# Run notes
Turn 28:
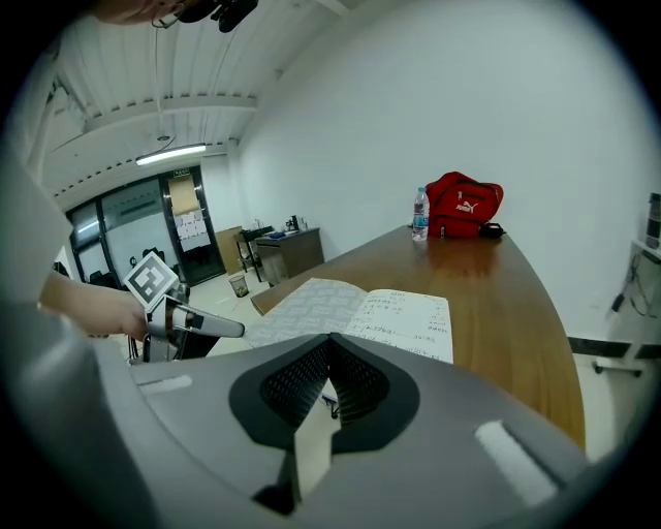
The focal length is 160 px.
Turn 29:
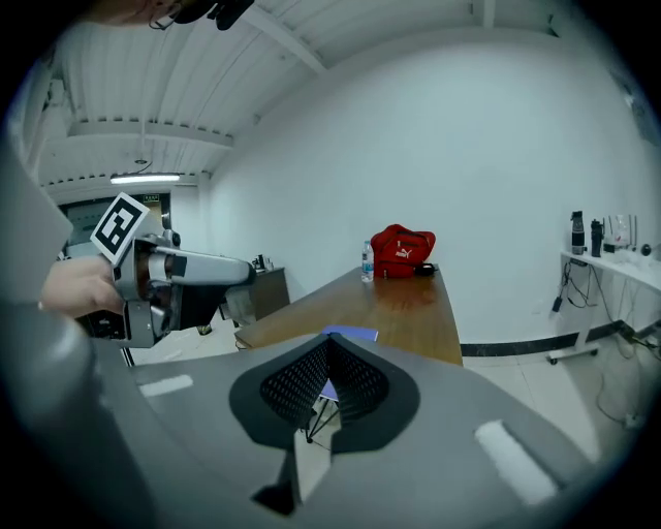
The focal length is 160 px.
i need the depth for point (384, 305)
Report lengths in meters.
0.51

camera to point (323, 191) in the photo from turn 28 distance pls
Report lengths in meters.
1.37

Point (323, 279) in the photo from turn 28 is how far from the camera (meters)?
0.39

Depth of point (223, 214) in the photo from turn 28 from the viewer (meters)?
3.06

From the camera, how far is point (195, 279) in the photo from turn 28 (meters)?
3.10

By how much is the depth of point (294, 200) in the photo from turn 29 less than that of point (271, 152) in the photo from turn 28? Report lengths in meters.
0.33

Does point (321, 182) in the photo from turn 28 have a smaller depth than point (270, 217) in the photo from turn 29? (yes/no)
yes

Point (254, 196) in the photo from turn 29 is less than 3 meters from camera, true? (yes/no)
yes

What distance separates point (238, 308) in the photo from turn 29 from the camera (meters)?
1.65

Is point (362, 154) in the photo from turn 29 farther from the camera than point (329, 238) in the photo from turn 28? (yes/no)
no

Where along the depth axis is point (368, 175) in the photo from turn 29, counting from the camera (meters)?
1.02

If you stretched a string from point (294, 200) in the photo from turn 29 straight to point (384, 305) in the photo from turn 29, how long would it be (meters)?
1.30

